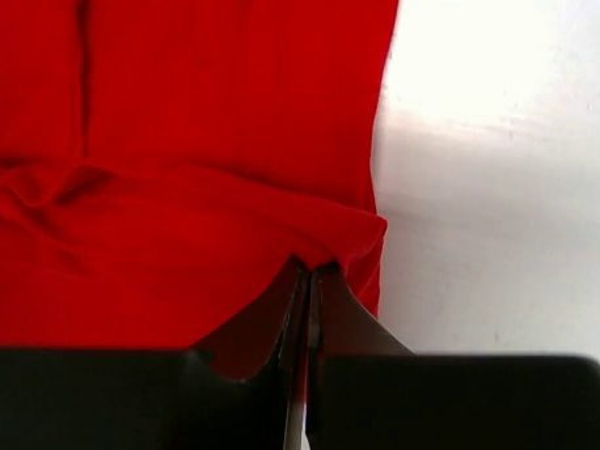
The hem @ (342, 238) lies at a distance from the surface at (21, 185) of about 13.5 cm.
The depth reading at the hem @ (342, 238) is 19.2 cm.
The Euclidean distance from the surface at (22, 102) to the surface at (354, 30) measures 14.7 cm.
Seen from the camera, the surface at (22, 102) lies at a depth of 22.9 cm.
